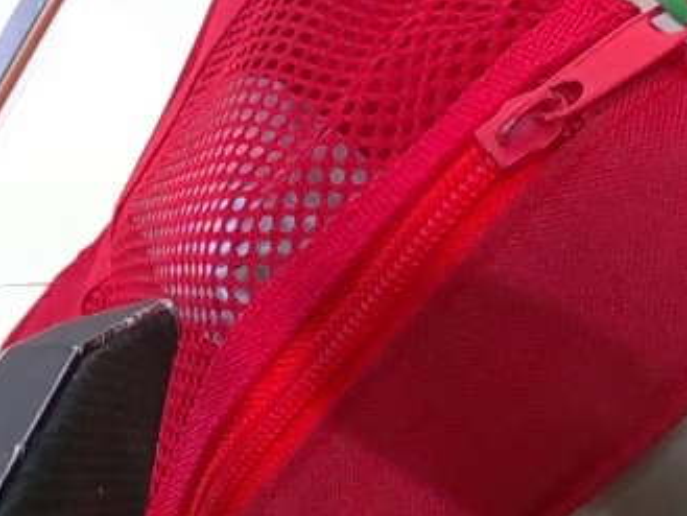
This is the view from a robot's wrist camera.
Between the point at (186, 147) and the point at (264, 235), the one that comes first in depth is the point at (264, 235).
Depth-wise, of the point at (191, 141) and the point at (571, 193), the nearer is the point at (571, 193).
The point at (13, 400) lies at roughly 3 in from the camera.
The point at (7, 132) lies at roughly 19 in from the camera.
The distance of the point at (247, 287) from the point at (186, 147) is about 2 in.
The point at (247, 287) is at a depth of 5 in.
